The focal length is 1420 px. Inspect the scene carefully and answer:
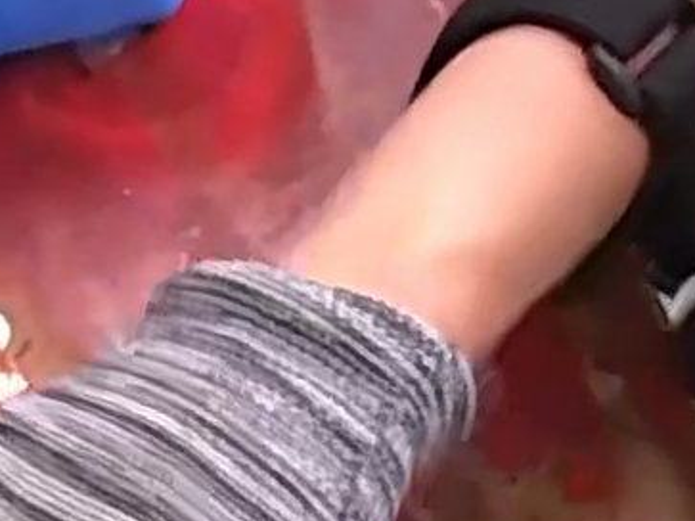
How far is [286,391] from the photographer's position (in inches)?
7.73

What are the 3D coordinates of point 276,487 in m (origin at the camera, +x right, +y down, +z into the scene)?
(-0.009, 0.030, 0.187)

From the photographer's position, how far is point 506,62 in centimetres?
24.5

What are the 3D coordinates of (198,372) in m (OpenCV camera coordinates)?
(-0.021, 0.016, 0.197)

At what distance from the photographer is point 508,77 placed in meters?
0.24

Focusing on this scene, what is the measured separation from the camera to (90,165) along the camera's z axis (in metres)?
0.35

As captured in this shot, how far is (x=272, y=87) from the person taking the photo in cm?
35.0

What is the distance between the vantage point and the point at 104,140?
1.140 feet

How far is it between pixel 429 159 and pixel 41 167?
144 mm

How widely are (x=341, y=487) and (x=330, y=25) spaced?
0.18 meters

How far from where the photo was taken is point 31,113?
13.81 inches

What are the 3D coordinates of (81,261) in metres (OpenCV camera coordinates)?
(-0.063, 0.000, 0.338)

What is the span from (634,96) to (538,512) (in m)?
0.10

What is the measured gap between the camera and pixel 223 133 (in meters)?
0.35

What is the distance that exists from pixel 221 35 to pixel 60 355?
89 millimetres

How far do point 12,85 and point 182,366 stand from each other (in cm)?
17.6

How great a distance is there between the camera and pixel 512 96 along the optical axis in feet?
0.79
